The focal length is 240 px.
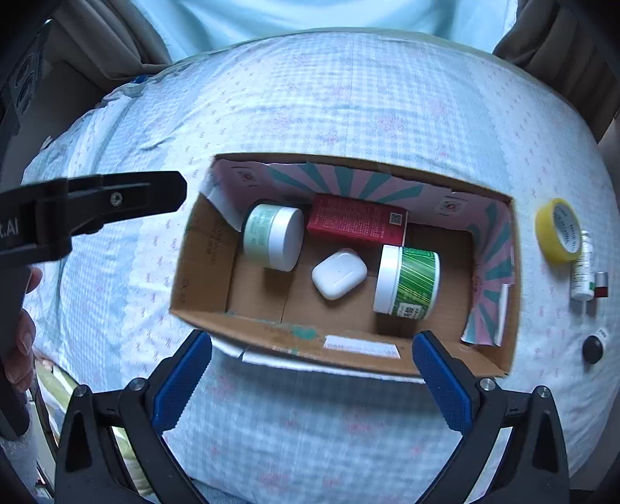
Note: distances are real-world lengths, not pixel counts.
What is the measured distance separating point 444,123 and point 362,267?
26.8cm

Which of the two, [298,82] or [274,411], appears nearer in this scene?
[274,411]

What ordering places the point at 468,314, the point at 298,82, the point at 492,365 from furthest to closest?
the point at 298,82
the point at 468,314
the point at 492,365

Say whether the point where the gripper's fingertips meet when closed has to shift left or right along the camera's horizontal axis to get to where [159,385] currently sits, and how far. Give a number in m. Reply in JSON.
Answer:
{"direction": "left", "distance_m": 0.055}

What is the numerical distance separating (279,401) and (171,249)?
0.861 feet

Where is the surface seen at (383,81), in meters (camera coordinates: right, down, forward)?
(0.127, -0.319, 0.308)

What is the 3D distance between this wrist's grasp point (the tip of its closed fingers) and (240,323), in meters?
0.113

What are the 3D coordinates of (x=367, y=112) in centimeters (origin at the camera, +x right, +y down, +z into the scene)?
(8.6, -23.3, 30.0)

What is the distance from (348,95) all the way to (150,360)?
1.734 feet

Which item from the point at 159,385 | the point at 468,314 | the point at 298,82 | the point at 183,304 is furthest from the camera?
the point at 298,82

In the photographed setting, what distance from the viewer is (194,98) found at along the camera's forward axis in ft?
1.284

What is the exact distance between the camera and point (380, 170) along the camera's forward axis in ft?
0.617

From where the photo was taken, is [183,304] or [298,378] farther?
[298,378]

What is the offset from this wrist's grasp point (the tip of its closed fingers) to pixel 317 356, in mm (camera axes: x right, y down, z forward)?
(4, 29, 34)

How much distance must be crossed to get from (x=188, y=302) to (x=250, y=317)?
0.083 metres

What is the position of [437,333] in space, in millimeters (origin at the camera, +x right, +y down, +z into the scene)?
(141, 75, 231)

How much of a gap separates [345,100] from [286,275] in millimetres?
289

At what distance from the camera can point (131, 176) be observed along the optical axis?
0.064 meters

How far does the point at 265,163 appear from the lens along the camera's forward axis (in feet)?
0.698

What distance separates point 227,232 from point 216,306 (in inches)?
3.35

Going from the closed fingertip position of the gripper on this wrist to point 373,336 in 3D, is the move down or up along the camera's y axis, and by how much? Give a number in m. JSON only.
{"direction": "down", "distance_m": 0.034}

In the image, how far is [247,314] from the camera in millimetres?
273

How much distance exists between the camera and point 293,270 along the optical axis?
0.902 feet

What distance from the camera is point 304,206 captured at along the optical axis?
11.10 inches

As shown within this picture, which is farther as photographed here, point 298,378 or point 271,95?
point 271,95

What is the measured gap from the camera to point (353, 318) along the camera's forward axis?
25.4 cm

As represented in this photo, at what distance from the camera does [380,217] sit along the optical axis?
232 mm
